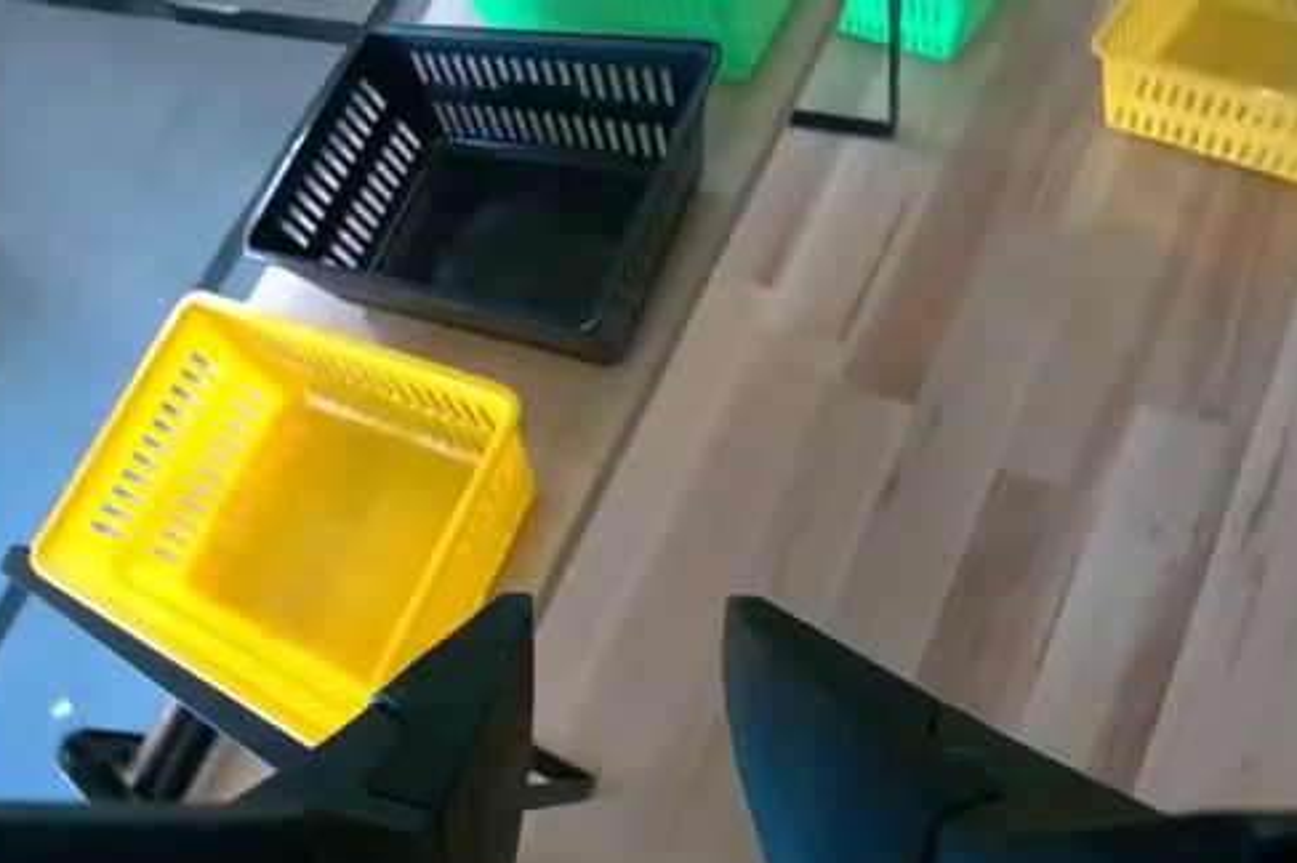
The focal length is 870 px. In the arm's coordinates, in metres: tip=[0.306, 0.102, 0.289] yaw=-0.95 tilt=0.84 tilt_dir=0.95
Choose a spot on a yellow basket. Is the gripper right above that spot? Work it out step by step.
Yellow basket: pixel (307, 520)
Where the gripper would land: (832, 811)
Error right in the picture ≈ -0.178 m
Error up in the picture ≈ 0.103 m
Picture right, in the arm's axes = (cos(yaw), sin(yaw)) = (cos(-0.95), sin(-0.95)) = (0.582, -0.813)
Picture up, in the arm's axes = (-sin(yaw), cos(yaw)) = (0.813, 0.582)
Move = error right * picture right + error up * picture up = -0.178 * (0.582, -0.813) + 0.103 * (0.813, 0.582) = (-0.020, 0.205) m
Goal = tip + move = (0.306, 0.102) + (-0.020, 0.205) = (0.286, 0.307) m
Length of the move = sqrt((-0.020)^2 + 0.205^2) = 0.206 m
Lined up (within 0.02 m)? 0.206 >= 0.02, so no
